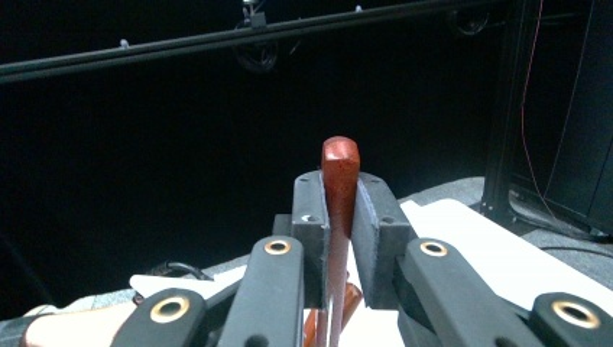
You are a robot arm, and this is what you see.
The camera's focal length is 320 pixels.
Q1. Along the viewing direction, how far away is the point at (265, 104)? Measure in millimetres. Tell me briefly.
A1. Estimated at 993mm.

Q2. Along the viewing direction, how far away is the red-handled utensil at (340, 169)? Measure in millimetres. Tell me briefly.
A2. Estimated at 95mm.

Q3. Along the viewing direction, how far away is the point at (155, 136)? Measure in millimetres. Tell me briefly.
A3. Estimated at 915mm.

